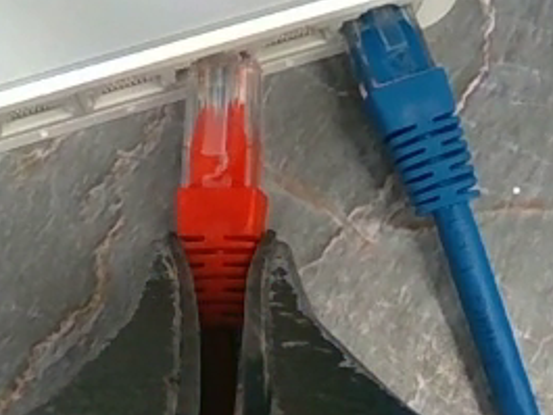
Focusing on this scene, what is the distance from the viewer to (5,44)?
0.451 ft

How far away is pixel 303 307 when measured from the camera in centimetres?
11.4

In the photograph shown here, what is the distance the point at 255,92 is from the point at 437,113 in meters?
0.03

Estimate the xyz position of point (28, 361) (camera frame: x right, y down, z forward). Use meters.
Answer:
(-0.041, 0.025, 0.150)

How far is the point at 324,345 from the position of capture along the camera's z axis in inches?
4.00

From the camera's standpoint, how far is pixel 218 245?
0.14 metres

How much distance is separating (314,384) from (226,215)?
2.09 inches

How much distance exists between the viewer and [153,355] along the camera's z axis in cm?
9.6

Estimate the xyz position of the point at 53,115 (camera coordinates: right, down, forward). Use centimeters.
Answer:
(-3.8, -1.5, 15.0)

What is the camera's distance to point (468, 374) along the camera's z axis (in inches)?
6.05

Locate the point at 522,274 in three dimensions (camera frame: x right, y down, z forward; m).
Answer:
(0.042, 0.011, 0.157)

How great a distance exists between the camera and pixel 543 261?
6.23 inches

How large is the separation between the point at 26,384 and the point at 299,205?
0.06 m

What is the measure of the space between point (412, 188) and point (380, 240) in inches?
0.47

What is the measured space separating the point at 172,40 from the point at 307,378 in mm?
67

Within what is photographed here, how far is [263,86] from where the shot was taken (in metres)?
0.16

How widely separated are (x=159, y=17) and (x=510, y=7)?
0.222 feet

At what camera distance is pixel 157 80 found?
0.15 m
